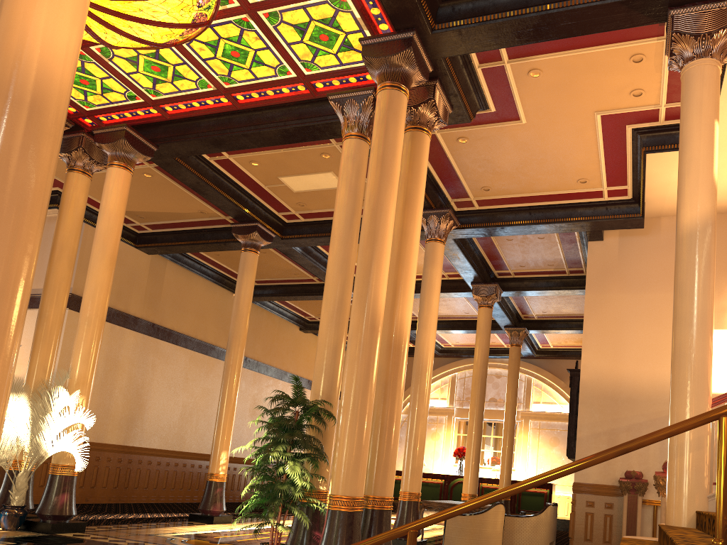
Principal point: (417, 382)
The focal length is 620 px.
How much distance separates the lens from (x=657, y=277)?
11.3 metres

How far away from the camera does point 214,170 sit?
1078cm

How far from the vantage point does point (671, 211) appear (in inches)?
441

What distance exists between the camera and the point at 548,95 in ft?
26.3

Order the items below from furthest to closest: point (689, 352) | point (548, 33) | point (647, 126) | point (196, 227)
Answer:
point (196, 227), point (647, 126), point (548, 33), point (689, 352)

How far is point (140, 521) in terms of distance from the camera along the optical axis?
10.7m

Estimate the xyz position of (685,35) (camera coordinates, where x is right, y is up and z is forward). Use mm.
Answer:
(2603, 3369, 5984)

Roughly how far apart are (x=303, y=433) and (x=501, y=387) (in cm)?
1738

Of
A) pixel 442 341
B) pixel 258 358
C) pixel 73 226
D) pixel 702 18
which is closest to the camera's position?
pixel 702 18

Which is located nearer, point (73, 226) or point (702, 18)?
point (702, 18)

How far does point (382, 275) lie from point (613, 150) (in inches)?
190

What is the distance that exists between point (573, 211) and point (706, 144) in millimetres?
5223

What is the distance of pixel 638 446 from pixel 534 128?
6585 millimetres

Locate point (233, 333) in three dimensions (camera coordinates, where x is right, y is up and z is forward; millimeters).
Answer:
(-3506, 952, 12099)

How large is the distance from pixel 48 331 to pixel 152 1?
195 inches

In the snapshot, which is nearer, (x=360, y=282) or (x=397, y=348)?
(x=360, y=282)

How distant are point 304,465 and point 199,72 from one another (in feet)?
17.9

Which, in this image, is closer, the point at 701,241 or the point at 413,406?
the point at 701,241

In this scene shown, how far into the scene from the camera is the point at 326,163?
406 inches

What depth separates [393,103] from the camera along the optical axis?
674cm

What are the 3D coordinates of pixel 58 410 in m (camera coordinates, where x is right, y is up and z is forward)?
(-4.73, -0.38, 8.26)

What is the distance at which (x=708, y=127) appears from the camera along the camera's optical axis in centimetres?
586

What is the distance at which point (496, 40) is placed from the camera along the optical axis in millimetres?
6683
